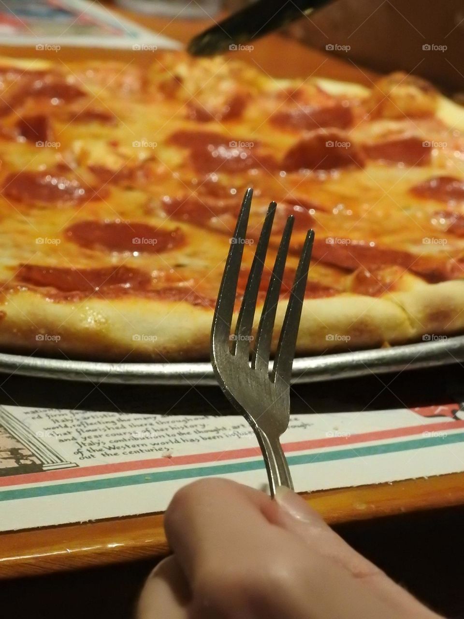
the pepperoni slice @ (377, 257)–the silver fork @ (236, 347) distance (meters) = 0.160
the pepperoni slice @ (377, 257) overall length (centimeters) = 5.8
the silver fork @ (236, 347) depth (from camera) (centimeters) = 30.6
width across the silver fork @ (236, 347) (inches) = 1.0
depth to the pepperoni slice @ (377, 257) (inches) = 17.7
